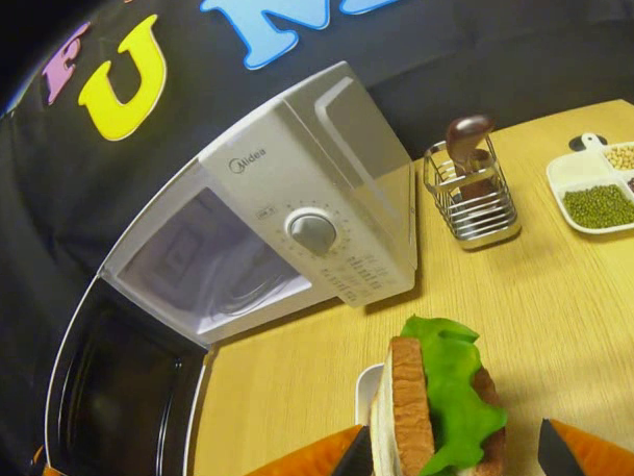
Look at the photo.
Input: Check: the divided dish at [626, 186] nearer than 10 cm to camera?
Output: nope
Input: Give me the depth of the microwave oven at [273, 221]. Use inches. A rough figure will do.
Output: approximately 11 in
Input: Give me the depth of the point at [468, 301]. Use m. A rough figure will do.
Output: approximately 0.28 m
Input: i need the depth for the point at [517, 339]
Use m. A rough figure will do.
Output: approximately 0.22 m
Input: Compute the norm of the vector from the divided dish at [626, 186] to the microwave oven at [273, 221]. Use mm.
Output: approximately 346 mm
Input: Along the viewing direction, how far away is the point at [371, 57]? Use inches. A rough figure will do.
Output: approximately 19 in
